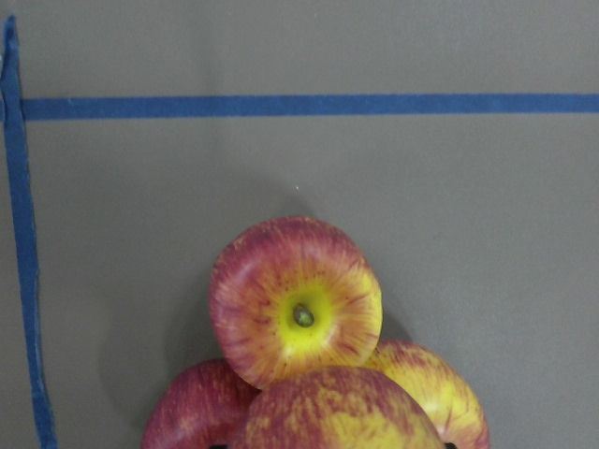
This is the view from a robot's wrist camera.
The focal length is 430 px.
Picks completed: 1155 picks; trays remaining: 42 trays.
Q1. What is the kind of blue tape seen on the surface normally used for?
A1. Such tape is normally used for marking out areas or masking surfaces.

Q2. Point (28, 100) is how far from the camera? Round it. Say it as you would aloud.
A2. Eighteen centimetres

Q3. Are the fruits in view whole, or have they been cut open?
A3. The visible fruits appear whole and uncut.

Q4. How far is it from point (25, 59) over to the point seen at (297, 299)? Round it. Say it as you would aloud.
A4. Fifteen centimetres

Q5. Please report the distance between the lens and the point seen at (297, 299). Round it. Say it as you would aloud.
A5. Fifteen centimetres

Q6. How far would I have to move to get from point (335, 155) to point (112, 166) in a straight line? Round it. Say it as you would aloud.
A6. Ten centimetres

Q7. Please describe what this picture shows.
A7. The picture shows a group of red and yellow apples clustered at the bottom of the view, on a grey surface marked with strips of blue tape.

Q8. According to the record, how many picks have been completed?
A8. The record states that 1155 picks have been completed.

